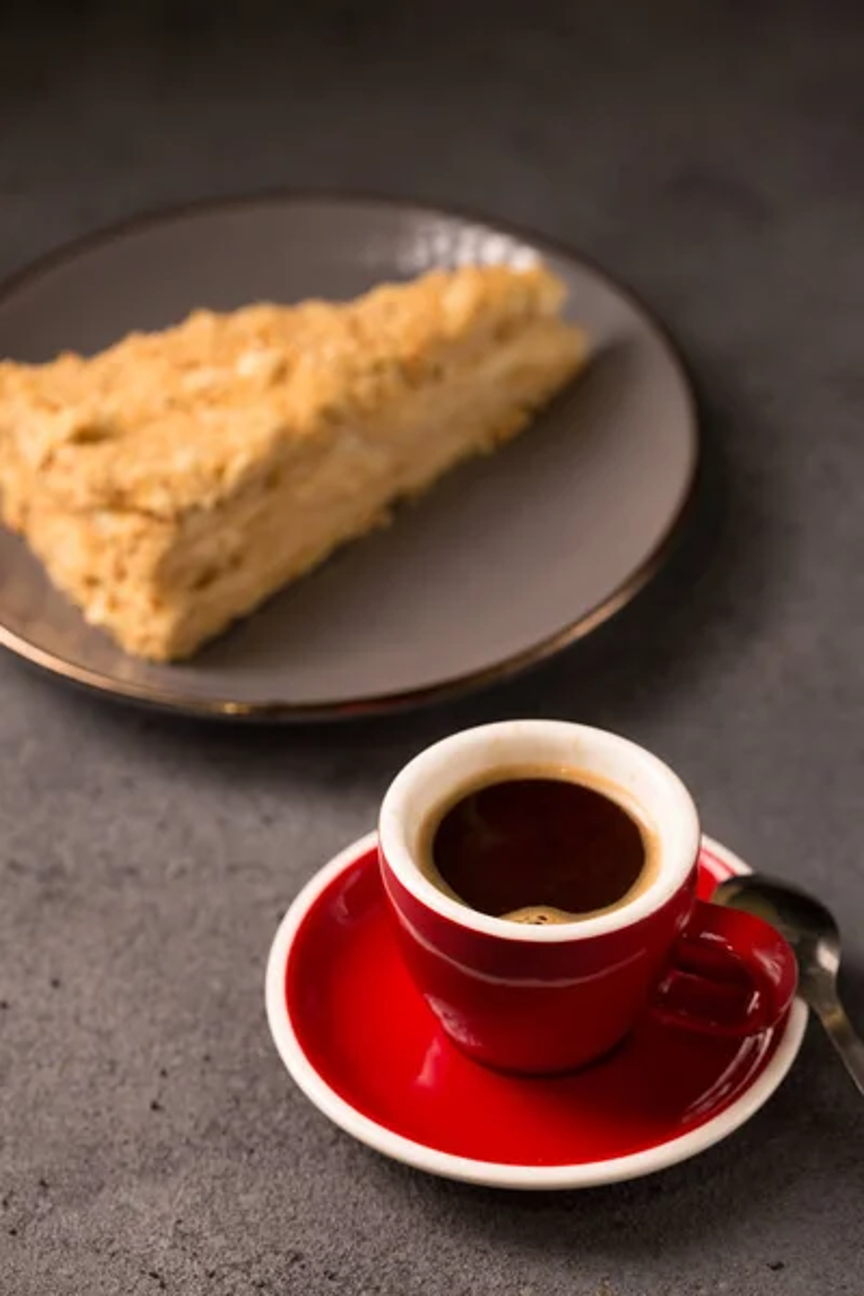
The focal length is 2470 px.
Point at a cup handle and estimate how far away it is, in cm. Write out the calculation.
Location: (726, 975)
Edge pixels: (651, 1009), (789, 947)
Apparent size = sqrt((789 - 651)**2 + (1009 - 947)**2) = 151 px
True size ~ 3.2 cm
Depth = focal length * true size / apparent size = 2470 * 3.2 / 151 = 52.3 cm
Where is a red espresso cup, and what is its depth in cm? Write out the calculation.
Location: (590, 953)
Edge pixels: (383, 811), (776, 1022)
Apparent size = sqrt((776 - 383)**2 + (1022 - 811)**2) = 446 px
True size ~ 9.2 cm
Depth = focal length * true size / apparent size = 2470 * 9.2 / 446 = 51.0 cm
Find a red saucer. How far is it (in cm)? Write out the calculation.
Location: (467, 1100)
Edge pixels: (268, 996), (735, 1126)
Apparent size = sqrt((735 - 268)**2 + (1126 - 996)**2) = 485 px
True size ~ 10.3 cm
Depth = focal length * true size / apparent size = 2470 * 10.3 / 485 = 52.5 cm
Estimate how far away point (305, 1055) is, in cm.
52.3
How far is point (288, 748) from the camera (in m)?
0.645
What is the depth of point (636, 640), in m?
0.678
